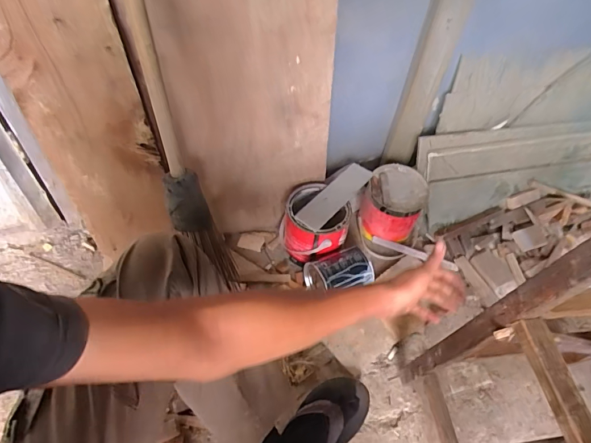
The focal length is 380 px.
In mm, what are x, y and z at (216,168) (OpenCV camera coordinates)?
(-178, -119, 871)

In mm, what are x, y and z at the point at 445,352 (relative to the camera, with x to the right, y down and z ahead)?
(235, 205, 584)

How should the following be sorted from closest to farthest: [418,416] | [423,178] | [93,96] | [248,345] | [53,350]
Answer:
1. [53,350]
2. [248,345]
3. [93,96]
4. [418,416]
5. [423,178]

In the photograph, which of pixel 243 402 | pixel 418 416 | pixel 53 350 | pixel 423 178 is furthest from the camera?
pixel 423 178

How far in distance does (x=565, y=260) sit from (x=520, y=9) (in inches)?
38.87

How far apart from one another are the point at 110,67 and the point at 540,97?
1031 millimetres

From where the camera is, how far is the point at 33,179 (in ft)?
2.970

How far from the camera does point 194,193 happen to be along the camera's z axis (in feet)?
2.213

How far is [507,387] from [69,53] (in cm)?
102.8

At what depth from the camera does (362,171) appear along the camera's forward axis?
0.933 m

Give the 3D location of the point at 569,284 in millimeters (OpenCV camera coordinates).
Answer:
(267, 61, 359)

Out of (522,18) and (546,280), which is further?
(522,18)

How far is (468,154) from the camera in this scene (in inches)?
39.73

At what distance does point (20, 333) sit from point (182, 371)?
137 mm

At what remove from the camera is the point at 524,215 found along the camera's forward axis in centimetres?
105.2

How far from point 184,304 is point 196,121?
528mm

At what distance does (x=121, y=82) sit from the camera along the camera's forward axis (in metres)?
0.645

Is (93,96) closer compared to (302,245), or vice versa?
(93,96)

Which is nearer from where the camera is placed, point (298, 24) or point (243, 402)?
point (243, 402)

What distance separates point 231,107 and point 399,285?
488 millimetres

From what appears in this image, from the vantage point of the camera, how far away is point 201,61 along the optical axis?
27.00 inches

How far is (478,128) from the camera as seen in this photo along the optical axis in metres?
1.004

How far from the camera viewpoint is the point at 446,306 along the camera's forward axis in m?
0.892
